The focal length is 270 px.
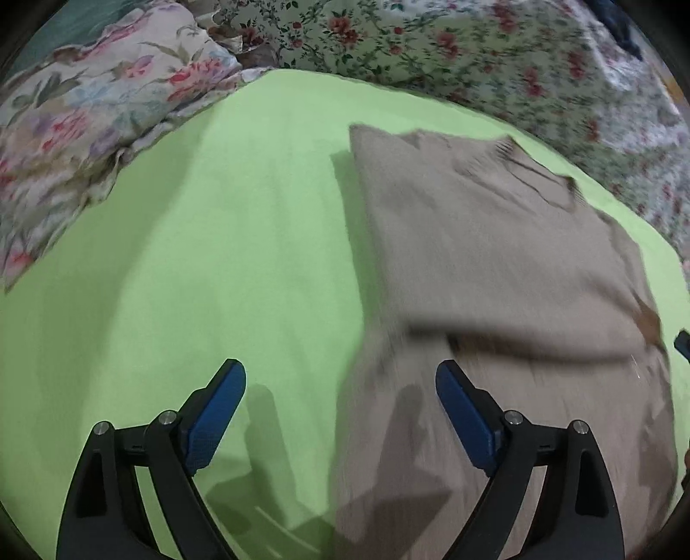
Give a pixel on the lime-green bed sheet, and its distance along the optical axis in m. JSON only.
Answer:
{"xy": [216, 259], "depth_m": 0.161}

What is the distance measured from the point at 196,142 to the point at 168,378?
221mm

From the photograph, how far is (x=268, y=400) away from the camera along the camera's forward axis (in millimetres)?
124

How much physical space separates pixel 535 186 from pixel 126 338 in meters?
0.390

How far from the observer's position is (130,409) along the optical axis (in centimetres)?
10.6

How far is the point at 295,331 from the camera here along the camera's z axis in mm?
144

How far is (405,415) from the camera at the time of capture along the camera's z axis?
11.9cm

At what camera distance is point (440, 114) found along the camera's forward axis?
0.264 meters

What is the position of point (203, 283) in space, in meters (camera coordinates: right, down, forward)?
(-0.085, -0.003, 0.152)

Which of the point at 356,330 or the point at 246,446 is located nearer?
the point at 246,446

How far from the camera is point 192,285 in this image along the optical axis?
0.150m

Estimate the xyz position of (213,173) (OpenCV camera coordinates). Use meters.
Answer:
(-0.107, -0.097, 0.194)

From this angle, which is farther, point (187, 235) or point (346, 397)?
point (187, 235)

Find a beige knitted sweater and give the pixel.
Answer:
(487, 259)

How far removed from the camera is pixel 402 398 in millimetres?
123

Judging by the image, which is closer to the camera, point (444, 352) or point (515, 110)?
point (444, 352)

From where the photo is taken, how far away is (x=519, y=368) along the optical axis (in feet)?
0.449

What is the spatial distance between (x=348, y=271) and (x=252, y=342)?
7.1 centimetres

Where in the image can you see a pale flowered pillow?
(86, 112)

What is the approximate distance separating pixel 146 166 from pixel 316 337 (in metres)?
0.243
